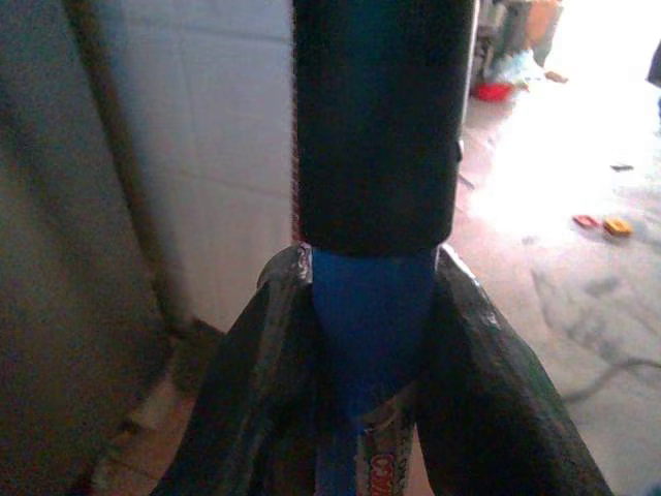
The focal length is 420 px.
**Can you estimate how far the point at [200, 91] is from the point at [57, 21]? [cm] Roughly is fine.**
Approximately 18cm.

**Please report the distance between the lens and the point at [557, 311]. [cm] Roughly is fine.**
Maybe 115cm.

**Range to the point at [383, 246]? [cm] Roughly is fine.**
That's 6cm.

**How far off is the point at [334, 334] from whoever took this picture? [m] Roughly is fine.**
Its depth is about 0.07m.

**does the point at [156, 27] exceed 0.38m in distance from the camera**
yes

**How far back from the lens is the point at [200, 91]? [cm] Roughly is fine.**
That's 60cm.

